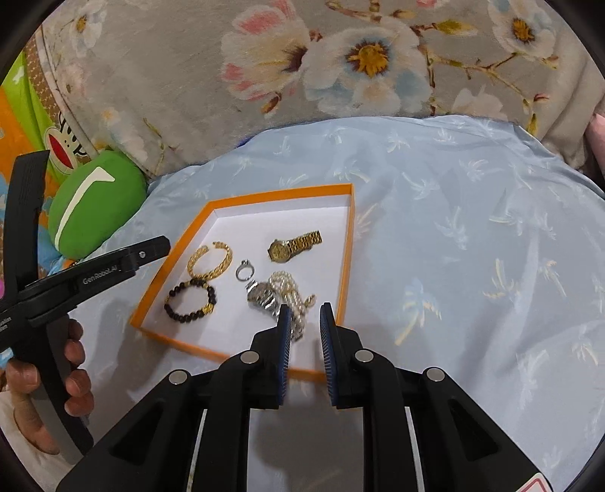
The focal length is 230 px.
Q1. Work out whether pixel (252, 220) or pixel (104, 271) is the more distant one. Reply in plain English.
A1. That would be pixel (252, 220).

Q2. Looking from the camera, how much further away is pixel (354, 234) than pixel (280, 366)? Reply in plain English.
A2. Roughly 16.0 cm farther from the camera.

Q3. Would pixel (295, 376) be farther from the viewpoint than pixel (202, 365)? True or false?
A3. False

Q4. Give me the range from the camera to pixel (402, 208). Reply in plain English.
A4. Looks like 24.2 cm.

Q5. Please give distance of pixel (202, 365) from pixel (252, 220). Reply in plain English.
A5. Best guess: 19.3 cm.

